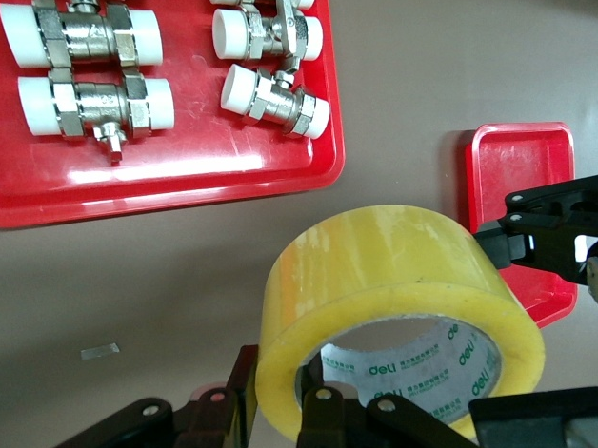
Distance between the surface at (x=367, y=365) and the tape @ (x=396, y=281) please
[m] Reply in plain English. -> The surface at (x=367, y=365) and the tape @ (x=396, y=281) are 0.093 meters apart.
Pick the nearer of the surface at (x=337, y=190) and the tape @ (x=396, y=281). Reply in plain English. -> Of the surface at (x=337, y=190) and the tape @ (x=396, y=281), the one in front from the camera's view is the tape @ (x=396, y=281).
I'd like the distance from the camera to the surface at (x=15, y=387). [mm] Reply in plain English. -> Along the camera's viewing axis, the surface at (x=15, y=387) is 299 millimeters out.
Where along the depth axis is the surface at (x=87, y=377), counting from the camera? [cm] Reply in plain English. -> Relative to the camera, the surface at (x=87, y=377) sits at a depth of 32.3 centimeters.
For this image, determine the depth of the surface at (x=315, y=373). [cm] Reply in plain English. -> The surface at (x=315, y=373) lies at roughly 13.6 centimeters from the camera.
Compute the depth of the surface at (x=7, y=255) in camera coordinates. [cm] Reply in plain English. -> The surface at (x=7, y=255) appears at a camera distance of 29.4 centimeters.
